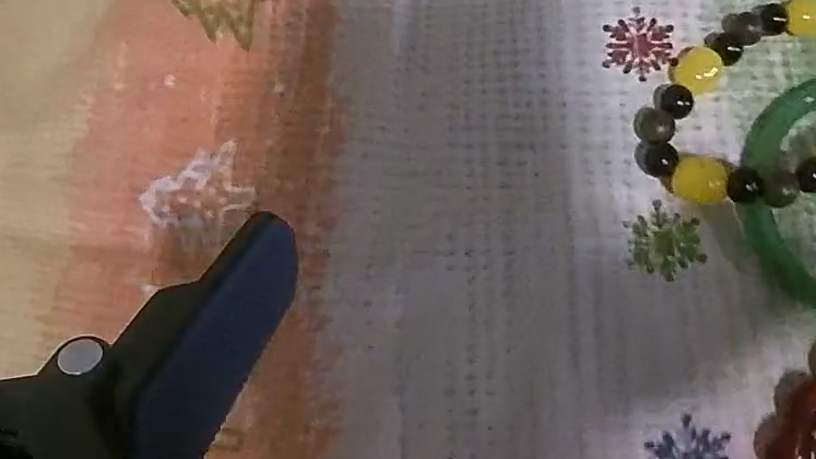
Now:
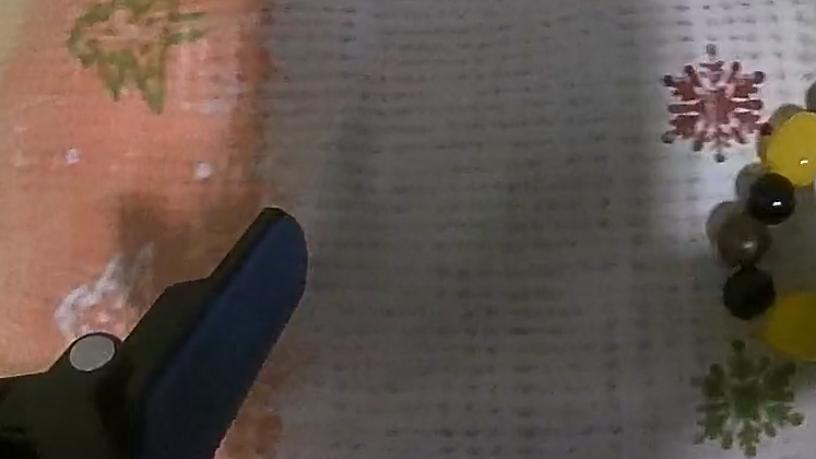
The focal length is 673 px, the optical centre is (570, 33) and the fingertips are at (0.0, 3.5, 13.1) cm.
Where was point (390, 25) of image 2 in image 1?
out of view
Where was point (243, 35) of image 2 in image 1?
out of view
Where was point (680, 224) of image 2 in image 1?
[614, 120]
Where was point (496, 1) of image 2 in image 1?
out of view
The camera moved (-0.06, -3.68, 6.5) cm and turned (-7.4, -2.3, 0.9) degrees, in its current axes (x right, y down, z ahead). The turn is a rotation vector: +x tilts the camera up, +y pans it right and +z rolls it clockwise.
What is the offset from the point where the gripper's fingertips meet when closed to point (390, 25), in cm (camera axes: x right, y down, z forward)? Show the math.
In image 1: out of view, so can't triangulate
Depth: about 14.1 cm
Right of the camera = (x - centre x) * depth / focal length = (390 - 570) * 14.1 / 673 = -3.8 cm
Down from the camera = (y - centre y) * depth / focal length = (25 - 33) * 14.1 / 673 = -0.2 cm
From the fingertips = (right, down, depth) - fingertips = (-3.8, -0.2, 14.1) - (0.0, 3.5, 13.1) = (-3.8, -3.7, 1.0) cm
Would the fingertips close on that exact spot? no
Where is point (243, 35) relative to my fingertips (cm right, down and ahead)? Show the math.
In image 1: out of view, so can't triangulate
Depth: about 14.1 cm
Right of the camera: about -7.5 cm
Down from the camera: about 0.1 cm
From the fingertips = (right, down, depth) - fingertips = (-7.5, 0.1, 14.1) - (0.0, 3.5, 13.1) = (-7.5, -3.4, 1.0) cm
Would the fingertips close on that exact spot? no
